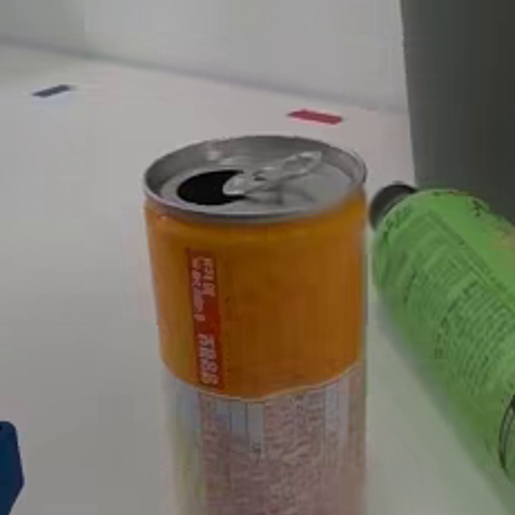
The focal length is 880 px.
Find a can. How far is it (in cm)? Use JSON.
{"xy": [259, 279], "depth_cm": 18.7}
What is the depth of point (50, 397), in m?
0.351
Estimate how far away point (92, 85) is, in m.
0.791
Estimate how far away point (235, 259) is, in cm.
18.6
